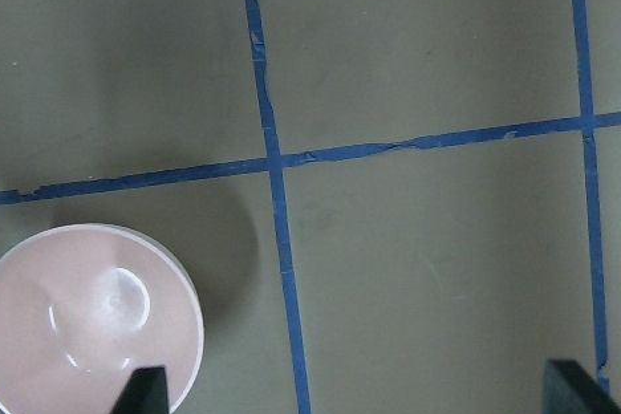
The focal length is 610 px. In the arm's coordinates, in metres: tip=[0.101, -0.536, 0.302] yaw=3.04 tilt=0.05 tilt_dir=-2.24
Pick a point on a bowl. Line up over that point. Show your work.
Bowl: at (85, 304)
Going straight down, the gripper lands at: (312, 212)
Offset right in the image ≈ -0.171 m
Offset up in the image ≈ -0.066 m
Image right, in the arm's axes = (cos(yaw), sin(yaw)) = (cos(3.04), sin(3.04)) = (-0.995, 0.101)
Image up, in the arm's axes = (-sin(yaw), cos(yaw)) = (-0.101, -0.995)
Move = offset right · image right + offset up · image up = -0.171 · (-0.995, 0.101) + (-0.066) · (-0.101, -0.995) = (0.177, 0.048) m
New position = tip + move = (0.101, -0.536) + (0.177, 0.048) = (0.278, -0.488) m
Length of the move = √(0.177² + 0.048²) = 0.183 m
Lined up already (within 0.02 m)? 0.183 ≥ 0.02, so no
